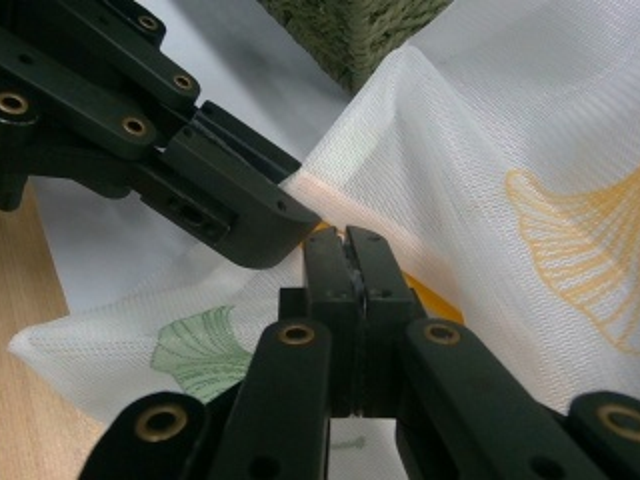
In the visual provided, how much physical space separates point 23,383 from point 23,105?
126 mm

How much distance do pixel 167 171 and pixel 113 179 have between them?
0.01m

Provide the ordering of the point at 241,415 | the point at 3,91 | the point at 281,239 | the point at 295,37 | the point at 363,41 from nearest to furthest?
the point at 241,415
the point at 3,91
the point at 281,239
the point at 363,41
the point at 295,37

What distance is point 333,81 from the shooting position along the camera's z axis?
17.7cm

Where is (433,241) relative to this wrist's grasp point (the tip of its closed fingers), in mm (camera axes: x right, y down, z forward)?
(28, -6, 14)

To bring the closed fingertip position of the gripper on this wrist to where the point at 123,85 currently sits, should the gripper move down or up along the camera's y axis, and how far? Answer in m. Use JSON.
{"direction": "up", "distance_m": 0.048}

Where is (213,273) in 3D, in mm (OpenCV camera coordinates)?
(-36, 11, 145)

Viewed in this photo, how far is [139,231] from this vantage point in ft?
0.54

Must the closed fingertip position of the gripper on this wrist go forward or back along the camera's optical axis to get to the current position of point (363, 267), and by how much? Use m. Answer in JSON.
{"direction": "back", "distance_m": 0.029}

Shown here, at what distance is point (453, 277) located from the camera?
12.8 centimetres

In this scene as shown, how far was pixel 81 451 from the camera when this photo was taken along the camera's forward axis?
0.492 ft

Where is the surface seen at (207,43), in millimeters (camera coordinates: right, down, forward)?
(-53, -93, 202)

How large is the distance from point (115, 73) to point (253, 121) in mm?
69

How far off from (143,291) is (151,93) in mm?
70

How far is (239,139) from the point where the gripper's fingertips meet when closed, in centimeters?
4.4

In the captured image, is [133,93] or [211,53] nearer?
[133,93]

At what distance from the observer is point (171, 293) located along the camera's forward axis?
0.447 feet

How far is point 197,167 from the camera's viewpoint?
0.10 metres

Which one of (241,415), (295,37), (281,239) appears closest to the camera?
(241,415)

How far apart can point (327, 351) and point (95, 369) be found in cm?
7.6

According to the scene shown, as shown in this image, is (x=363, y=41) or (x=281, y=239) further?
(x=363, y=41)

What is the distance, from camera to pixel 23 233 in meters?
0.19

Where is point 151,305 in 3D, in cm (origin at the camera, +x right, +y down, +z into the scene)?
(-4.9, 1.9, 12.5)

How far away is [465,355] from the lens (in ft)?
0.21

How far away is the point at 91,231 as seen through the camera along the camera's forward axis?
0.17m

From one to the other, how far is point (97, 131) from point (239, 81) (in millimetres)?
108

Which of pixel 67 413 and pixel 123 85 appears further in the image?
pixel 67 413
